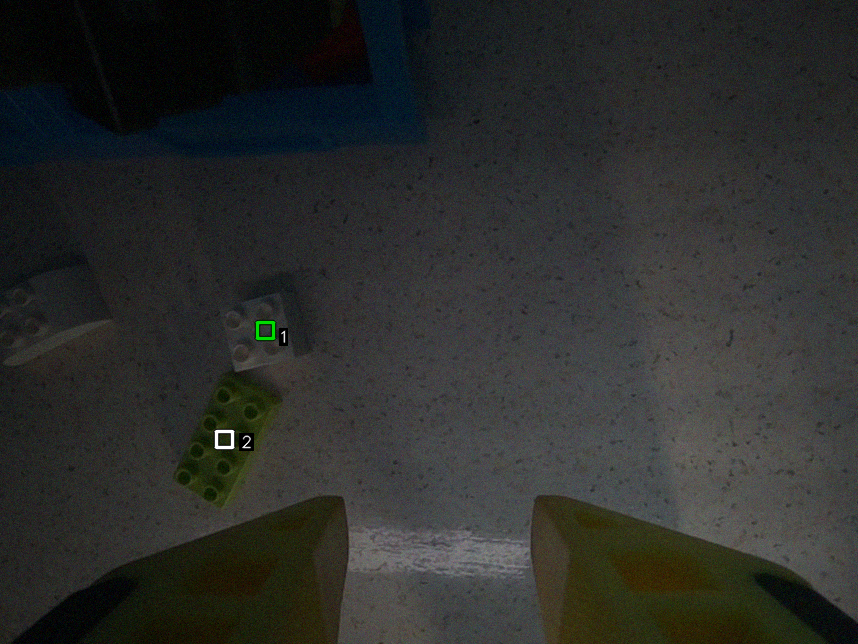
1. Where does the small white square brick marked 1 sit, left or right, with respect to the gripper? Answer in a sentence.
I'd say left.
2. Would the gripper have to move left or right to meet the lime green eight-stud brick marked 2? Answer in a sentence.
That's left.
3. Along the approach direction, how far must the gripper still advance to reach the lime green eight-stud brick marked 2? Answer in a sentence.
I'd say 14.1 cm.
